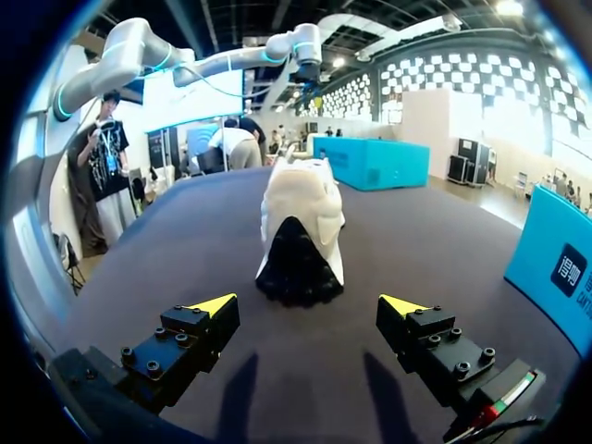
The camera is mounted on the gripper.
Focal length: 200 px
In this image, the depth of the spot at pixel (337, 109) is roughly 243in.
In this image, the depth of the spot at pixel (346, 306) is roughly 7in.
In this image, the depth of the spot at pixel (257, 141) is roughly 108in.
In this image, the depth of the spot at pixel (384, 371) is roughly 4in.
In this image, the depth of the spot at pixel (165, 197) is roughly 22in.
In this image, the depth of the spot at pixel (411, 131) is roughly 183in.
